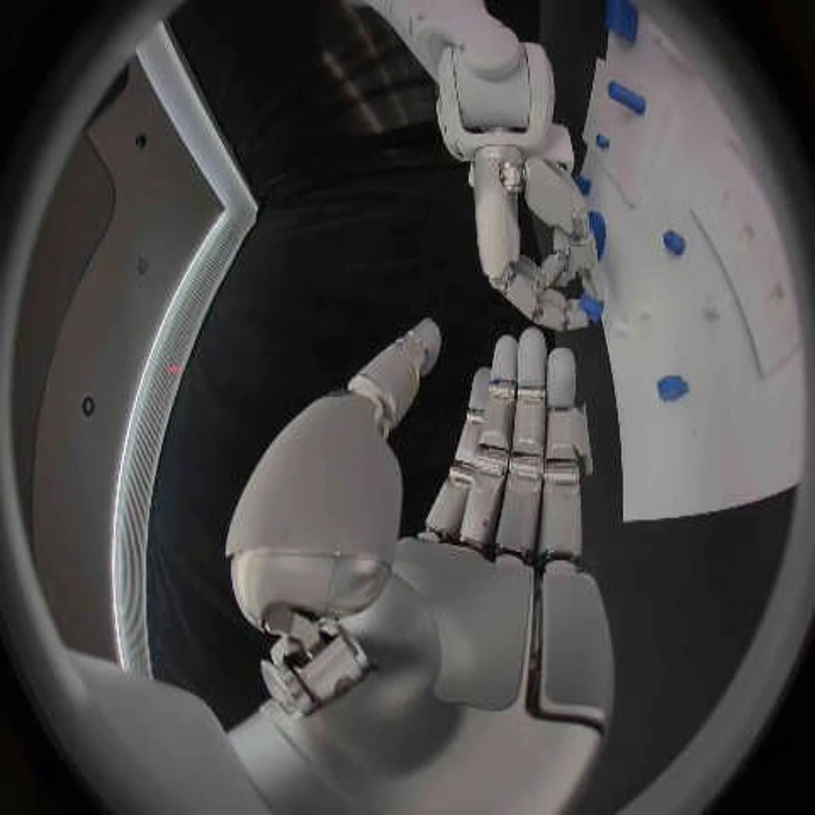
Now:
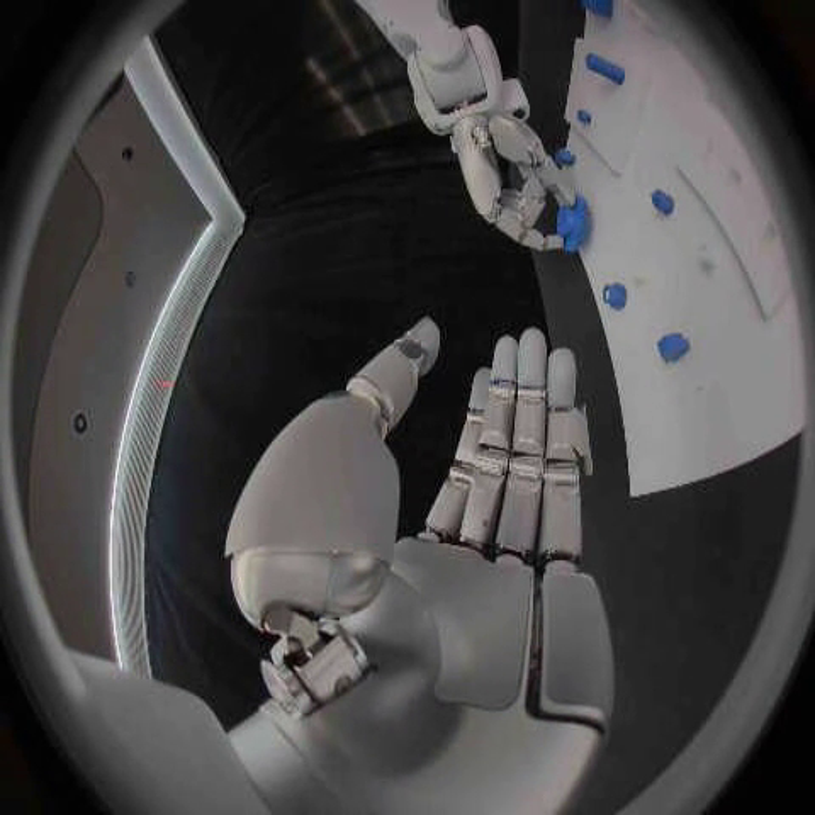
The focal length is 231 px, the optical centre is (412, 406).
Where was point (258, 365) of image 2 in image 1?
[267, 358]
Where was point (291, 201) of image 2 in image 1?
[304, 194]
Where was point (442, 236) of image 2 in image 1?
[454, 241]
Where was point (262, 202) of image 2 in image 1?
[275, 195]
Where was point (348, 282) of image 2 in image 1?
[359, 281]
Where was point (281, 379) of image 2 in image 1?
[289, 373]
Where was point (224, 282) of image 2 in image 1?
[236, 272]
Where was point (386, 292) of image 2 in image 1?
[396, 294]
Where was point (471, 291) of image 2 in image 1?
[480, 298]
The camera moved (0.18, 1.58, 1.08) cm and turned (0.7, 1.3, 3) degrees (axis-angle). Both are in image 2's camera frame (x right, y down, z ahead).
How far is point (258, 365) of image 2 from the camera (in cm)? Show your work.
In image 1: (267, 358)
Lens distortion: too large to triangulate
Depth by eye: about 79.0 cm
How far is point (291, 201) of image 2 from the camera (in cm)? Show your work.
In image 1: (304, 194)
Lens distortion: too large to triangulate
Depth by eye: about 114.8 cm
